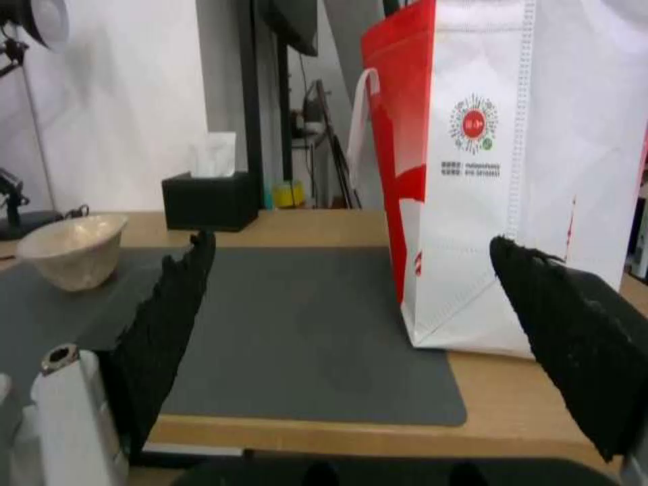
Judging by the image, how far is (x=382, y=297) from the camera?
511mm

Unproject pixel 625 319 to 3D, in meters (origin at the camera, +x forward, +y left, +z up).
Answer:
(0.079, -0.073, -0.014)

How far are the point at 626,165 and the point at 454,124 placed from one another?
6.41 inches

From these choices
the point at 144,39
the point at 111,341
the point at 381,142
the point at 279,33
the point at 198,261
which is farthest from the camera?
the point at 279,33

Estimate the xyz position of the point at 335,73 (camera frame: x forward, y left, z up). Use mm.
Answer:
(3027, -115, 1168)

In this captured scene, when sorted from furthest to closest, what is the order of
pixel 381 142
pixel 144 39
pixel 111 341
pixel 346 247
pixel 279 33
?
pixel 279 33
pixel 144 39
pixel 346 247
pixel 381 142
pixel 111 341

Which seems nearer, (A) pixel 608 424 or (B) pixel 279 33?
(A) pixel 608 424

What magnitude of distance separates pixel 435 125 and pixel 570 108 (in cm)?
12.5

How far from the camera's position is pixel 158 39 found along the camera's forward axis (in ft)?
2.92

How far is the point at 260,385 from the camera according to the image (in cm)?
36.9

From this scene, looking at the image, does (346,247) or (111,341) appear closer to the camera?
(111,341)

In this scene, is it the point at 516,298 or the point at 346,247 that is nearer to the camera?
the point at 516,298

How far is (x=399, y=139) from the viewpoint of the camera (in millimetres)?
380

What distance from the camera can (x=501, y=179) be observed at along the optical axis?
0.34 m

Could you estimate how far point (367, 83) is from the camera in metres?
0.43

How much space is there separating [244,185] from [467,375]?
24.04 inches

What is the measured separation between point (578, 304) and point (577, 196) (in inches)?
12.12

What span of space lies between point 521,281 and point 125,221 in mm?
668

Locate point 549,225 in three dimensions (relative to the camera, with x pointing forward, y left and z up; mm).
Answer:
(336, -233, 14)

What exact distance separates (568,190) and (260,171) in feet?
2.89

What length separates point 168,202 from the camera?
0.81 metres

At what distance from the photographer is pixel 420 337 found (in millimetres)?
389

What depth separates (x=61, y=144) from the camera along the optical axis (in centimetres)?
98.4
